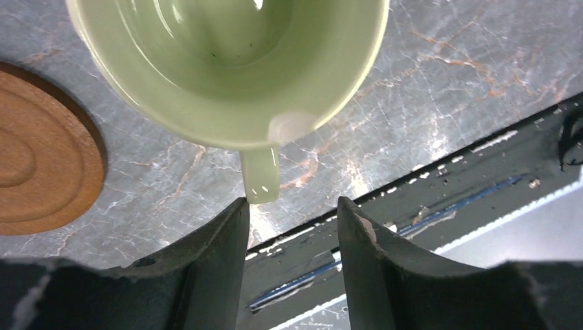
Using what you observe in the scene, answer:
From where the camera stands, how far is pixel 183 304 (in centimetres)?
6.0

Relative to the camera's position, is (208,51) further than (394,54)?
No

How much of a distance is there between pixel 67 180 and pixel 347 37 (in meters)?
0.18

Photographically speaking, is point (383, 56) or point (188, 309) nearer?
point (188, 309)

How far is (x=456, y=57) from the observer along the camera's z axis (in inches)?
8.49

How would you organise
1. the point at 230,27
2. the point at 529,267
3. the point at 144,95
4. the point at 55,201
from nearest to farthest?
the point at 529,267 → the point at 144,95 → the point at 230,27 → the point at 55,201

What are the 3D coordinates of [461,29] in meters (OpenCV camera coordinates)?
(0.115, -0.095, 0.205)

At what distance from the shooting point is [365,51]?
0.324ft

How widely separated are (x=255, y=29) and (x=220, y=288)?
0.14 meters

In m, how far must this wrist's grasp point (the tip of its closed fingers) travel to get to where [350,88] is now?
0.07

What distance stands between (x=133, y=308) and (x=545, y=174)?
0.39 m

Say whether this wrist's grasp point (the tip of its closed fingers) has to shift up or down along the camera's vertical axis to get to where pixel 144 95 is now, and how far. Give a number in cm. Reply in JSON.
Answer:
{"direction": "up", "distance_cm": 4.0}

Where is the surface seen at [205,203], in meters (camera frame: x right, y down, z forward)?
(-0.069, 0.029, 0.226)

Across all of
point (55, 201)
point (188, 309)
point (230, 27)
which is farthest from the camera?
point (55, 201)

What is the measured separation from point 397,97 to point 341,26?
12.9 centimetres

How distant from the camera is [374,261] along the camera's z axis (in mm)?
76

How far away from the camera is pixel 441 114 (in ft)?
0.79

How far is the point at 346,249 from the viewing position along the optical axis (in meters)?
0.12

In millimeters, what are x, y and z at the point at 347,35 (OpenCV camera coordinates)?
(18, -46, 104)

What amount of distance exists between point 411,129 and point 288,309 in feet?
0.73

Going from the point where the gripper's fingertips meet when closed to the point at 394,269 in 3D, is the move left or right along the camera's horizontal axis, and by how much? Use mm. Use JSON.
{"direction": "right", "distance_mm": 23}

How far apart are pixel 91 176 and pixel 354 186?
191 millimetres

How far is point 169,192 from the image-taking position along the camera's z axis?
0.699ft

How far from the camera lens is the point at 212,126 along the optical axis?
0.319ft

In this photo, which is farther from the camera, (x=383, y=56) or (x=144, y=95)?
(x=383, y=56)

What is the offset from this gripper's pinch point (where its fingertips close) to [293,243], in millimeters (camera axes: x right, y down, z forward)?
(0, 52, 123)

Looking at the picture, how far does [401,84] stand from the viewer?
0.707ft
